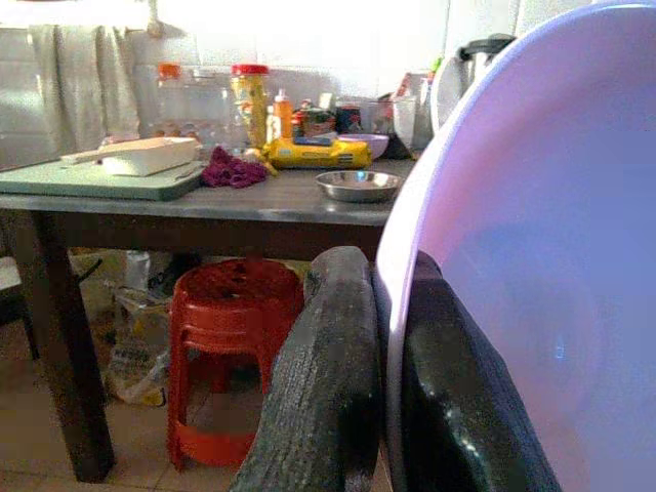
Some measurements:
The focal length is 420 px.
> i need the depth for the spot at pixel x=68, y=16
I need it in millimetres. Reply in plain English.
The camera is separated from the spot at pixel x=68, y=16 by 1206 millimetres.
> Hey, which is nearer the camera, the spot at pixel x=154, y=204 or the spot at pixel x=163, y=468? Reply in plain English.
Of the spot at pixel x=154, y=204 and the spot at pixel x=163, y=468, the one in front from the camera's view is the spot at pixel x=154, y=204.
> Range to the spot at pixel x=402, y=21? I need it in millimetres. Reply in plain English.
From where the picture was taken, the spot at pixel x=402, y=21 is about 1151 millimetres away.
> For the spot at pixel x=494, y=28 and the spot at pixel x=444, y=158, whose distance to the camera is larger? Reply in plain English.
Given the spot at pixel x=494, y=28 and the spot at pixel x=444, y=158, the farther one from the lens is the spot at pixel x=494, y=28.
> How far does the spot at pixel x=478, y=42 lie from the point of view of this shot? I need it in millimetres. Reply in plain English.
Judging by eye, the spot at pixel x=478, y=42 is 947 millimetres from the camera.
